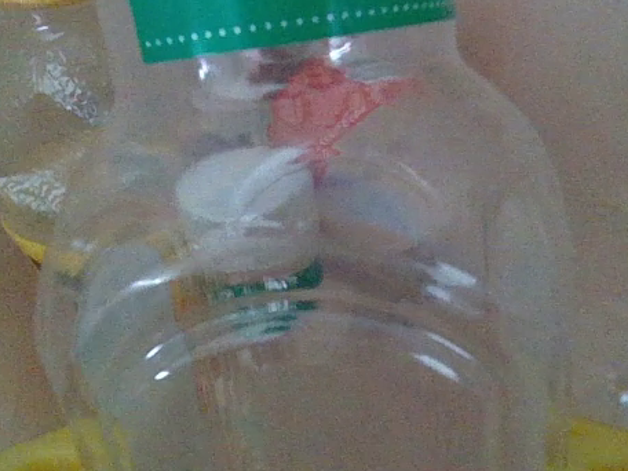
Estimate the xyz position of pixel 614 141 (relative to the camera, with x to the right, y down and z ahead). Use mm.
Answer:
(154, -48, 267)

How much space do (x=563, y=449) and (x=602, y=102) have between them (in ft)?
0.809

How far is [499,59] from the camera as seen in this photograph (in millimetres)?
268

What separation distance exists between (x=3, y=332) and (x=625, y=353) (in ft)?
0.926

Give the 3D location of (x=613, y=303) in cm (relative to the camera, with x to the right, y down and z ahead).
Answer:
(15.5, 3.5, 27.2)

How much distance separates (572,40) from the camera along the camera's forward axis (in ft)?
0.871

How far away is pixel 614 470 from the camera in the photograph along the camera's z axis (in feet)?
0.225

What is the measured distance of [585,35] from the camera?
265 mm

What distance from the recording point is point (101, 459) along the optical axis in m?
0.071

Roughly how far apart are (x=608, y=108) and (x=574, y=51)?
0.033 m

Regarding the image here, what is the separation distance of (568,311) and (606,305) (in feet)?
0.082

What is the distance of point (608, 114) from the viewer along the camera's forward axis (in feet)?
0.874

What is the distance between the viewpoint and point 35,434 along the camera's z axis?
0.190 meters

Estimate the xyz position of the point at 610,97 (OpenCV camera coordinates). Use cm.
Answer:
(15.1, -7.1, 26.6)

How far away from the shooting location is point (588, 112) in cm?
26.7

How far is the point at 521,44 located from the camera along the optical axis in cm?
26.7
